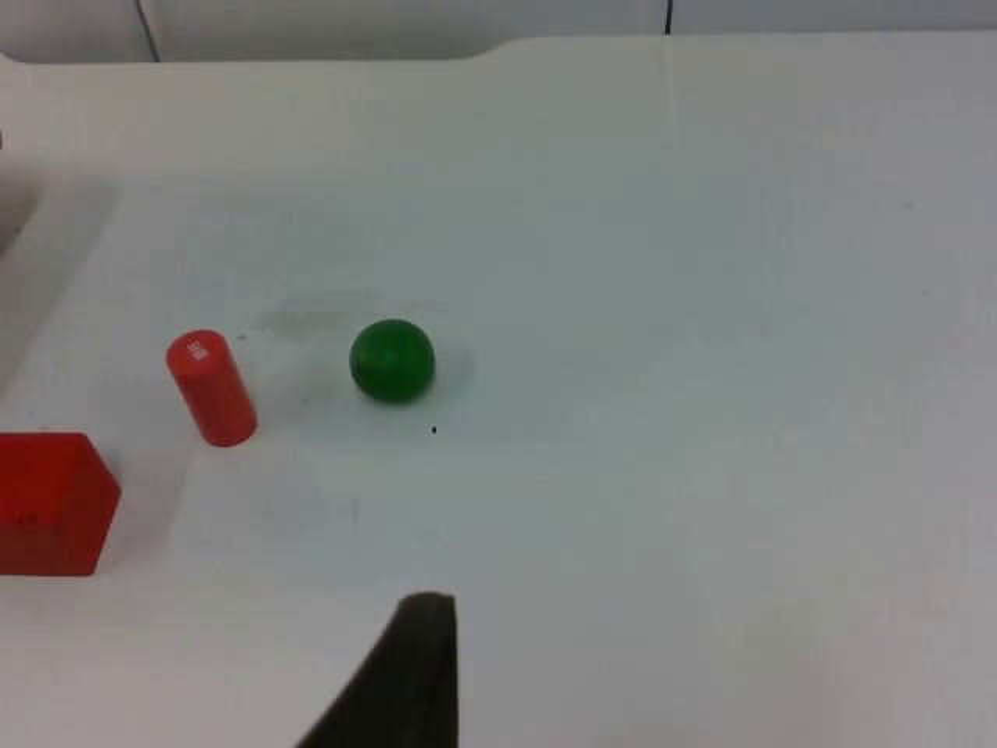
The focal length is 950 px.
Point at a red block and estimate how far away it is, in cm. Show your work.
Location: (59, 491)
Endpoints: (59, 433), (59, 575)
Size in the image = 575 - 433 = 142 px
Physical size: about 6.5 cm
Distance from the camera = focal length * physical size / size in the image = 950 * 6.5 / 142 = 43.5 cm
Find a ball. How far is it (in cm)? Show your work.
Location: (393, 359)
Endpoints: (351, 361), (435, 361)
Size in the image = 435 - 351 = 84 px
Physical size: about 4.2 cm
Distance from the camera = focal length * physical size / size in the image = 950 * 4.2 / 84 = 47.5 cm
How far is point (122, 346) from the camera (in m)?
0.532
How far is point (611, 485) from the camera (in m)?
0.461
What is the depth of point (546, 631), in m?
0.413
